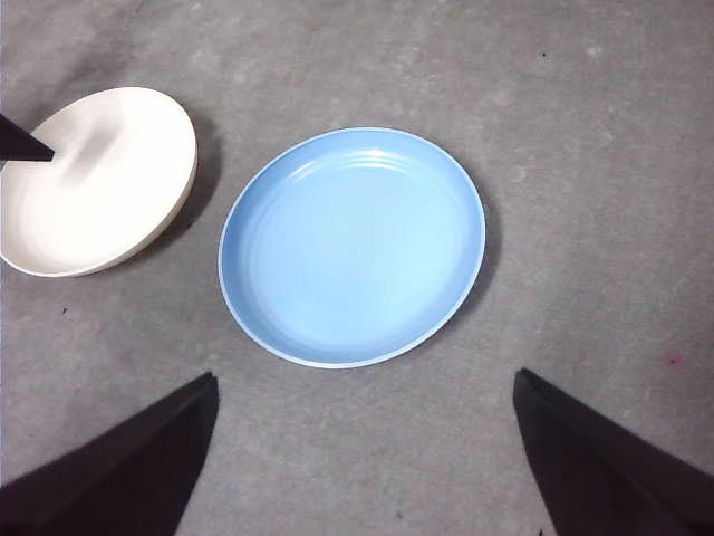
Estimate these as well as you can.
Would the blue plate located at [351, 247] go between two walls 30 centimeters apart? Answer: Yes
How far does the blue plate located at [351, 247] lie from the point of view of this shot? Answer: 38.8 centimeters
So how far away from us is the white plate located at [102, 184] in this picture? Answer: 45.3 centimeters
